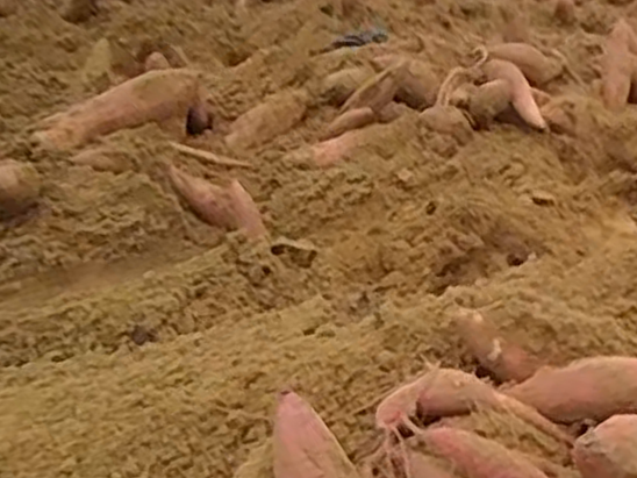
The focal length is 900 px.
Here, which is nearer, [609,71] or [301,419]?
[301,419]

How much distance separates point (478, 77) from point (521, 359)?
100.4 centimetres

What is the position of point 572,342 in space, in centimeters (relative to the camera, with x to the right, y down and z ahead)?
(23.8, 9.7, 83.1)

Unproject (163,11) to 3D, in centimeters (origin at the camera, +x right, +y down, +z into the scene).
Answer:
(-37.2, -54.7, 216.7)

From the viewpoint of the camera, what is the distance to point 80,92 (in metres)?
1.36

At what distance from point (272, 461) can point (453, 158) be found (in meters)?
0.95

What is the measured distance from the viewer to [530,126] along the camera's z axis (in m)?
1.69

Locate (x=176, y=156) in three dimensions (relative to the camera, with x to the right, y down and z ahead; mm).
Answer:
(-215, -125, 1361)

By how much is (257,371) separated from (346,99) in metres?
0.88

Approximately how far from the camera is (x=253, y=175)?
4.699 ft

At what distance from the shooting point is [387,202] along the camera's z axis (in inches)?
56.70

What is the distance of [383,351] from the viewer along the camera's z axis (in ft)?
2.80

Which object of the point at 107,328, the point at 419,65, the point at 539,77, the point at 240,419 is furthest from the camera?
the point at 539,77

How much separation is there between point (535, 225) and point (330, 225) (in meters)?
0.31

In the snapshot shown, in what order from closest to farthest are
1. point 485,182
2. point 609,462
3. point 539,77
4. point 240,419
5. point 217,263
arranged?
point 609,462 < point 240,419 < point 217,263 < point 485,182 < point 539,77

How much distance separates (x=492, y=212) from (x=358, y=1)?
4.592 ft

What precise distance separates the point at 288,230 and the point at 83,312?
0.41 metres

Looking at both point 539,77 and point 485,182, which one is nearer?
point 485,182

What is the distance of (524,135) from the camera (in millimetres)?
1667

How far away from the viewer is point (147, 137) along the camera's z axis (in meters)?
1.35

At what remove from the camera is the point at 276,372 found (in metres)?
0.83

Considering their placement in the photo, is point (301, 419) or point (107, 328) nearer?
point (301, 419)

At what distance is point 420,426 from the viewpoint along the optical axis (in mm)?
730
